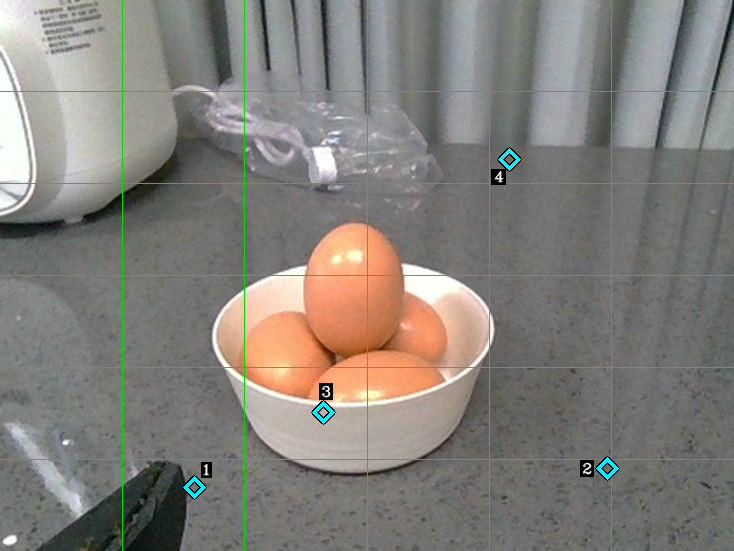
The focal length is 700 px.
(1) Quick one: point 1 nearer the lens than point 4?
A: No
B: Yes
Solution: B
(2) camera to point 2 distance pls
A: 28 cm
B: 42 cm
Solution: A
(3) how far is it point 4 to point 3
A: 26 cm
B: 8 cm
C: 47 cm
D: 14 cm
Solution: C
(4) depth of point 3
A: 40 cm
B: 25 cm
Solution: B
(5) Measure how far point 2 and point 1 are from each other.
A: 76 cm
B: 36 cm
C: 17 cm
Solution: C
